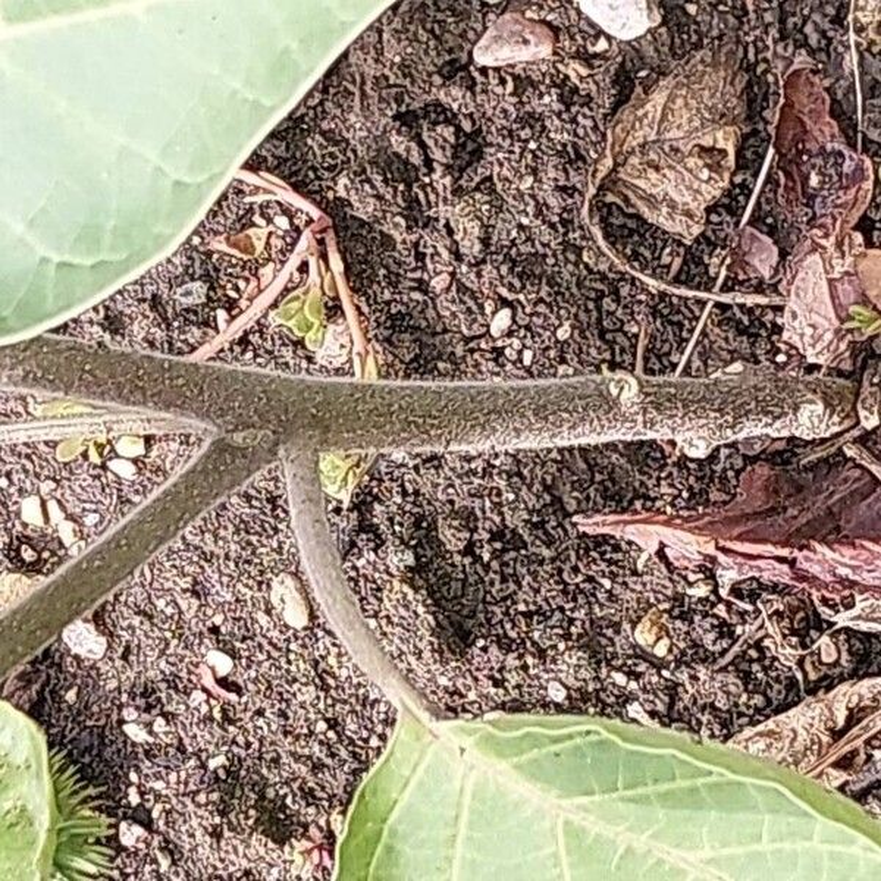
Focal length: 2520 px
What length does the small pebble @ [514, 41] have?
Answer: 13 millimetres
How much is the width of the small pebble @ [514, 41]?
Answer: 9 millimetres
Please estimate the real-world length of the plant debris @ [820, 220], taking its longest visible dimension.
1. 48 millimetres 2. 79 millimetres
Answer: 1.
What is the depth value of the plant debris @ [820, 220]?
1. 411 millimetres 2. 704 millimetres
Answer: 1.
